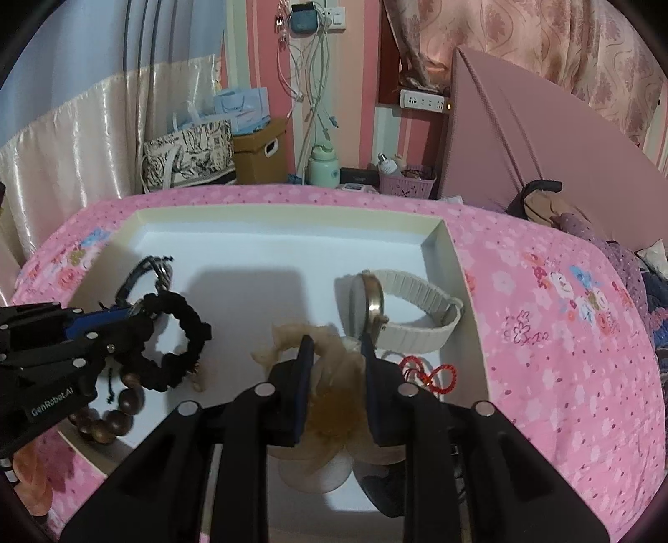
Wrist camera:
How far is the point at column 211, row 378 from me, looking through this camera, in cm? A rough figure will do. 15
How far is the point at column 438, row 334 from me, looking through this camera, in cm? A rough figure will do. 14
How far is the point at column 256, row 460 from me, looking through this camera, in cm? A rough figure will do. 5
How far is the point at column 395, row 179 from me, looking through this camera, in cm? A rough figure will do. 81
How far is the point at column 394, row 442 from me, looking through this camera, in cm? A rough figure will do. 6
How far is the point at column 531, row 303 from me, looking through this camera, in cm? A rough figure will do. 18
